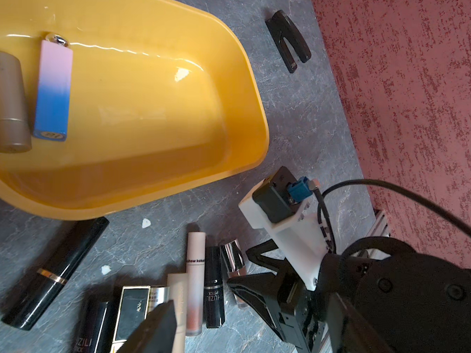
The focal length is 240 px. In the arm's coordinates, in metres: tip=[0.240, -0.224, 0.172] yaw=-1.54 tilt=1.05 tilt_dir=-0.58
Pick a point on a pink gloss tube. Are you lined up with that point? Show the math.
Pink gloss tube: at (195, 237)
Going straight down, the gripper lands at: (129, 288)
Error right in the picture ≈ 0.061 m
Error up in the picture ≈ 0.042 m
Picture right, in the arm's axes = (cos(yaw), sin(yaw)) = (cos(-1.54), sin(-1.54)) = (0.031, -1.000)
Picture up, in the arm's axes = (-sin(yaw), cos(yaw)) = (1.000, 0.031)
Move = error right × picture right + error up × picture up = 0.061 × (0.031, -1.000) + 0.042 × (1.000, 0.031) = (0.044, -0.060) m
Target = tip + move = (0.240, -0.224) + (0.044, -0.060) = (0.284, -0.284) m
Distance to move = √(0.044² + (-0.060)²) = 0.074 m
Lined up (within 0.02 m)? 0.074 ≥ 0.02, so no
